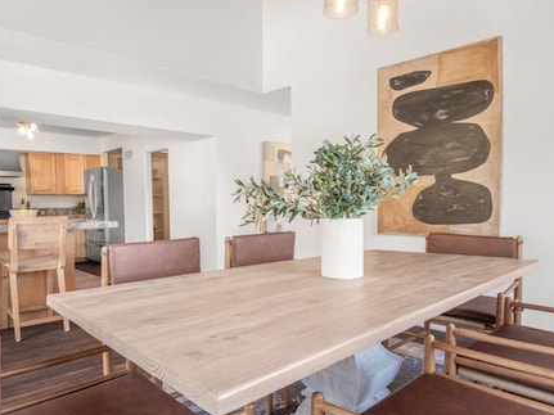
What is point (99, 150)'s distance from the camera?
22.7ft

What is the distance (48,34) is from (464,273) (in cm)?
283

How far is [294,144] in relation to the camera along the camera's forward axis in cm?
398

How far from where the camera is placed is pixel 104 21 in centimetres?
288

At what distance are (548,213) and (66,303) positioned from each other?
272cm

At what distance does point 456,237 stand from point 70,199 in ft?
22.3

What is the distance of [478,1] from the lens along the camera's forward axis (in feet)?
9.32

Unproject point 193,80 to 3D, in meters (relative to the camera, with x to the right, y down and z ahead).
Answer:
(-0.76, -1.15, 3.67)

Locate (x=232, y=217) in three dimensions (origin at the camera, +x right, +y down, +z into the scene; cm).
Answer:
(-55, 13, 491)

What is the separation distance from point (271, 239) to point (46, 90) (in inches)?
102

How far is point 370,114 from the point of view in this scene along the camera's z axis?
3400 mm

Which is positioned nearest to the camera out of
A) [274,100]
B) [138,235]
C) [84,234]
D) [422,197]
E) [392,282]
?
[392,282]

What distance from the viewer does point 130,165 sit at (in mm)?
6066

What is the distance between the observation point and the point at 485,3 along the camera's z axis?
2813 mm

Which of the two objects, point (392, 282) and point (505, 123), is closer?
point (392, 282)

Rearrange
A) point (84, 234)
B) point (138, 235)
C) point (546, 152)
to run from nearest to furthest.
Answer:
point (546, 152)
point (138, 235)
point (84, 234)

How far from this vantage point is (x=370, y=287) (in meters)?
1.36

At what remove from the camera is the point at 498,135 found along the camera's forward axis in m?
2.73

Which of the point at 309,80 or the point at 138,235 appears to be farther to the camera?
the point at 138,235

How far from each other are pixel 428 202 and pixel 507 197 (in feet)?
1.63

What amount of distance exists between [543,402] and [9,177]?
7406 mm

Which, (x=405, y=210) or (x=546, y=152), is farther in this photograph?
(x=405, y=210)

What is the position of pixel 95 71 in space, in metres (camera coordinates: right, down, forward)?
(-1.53, -1.14, 3.38)
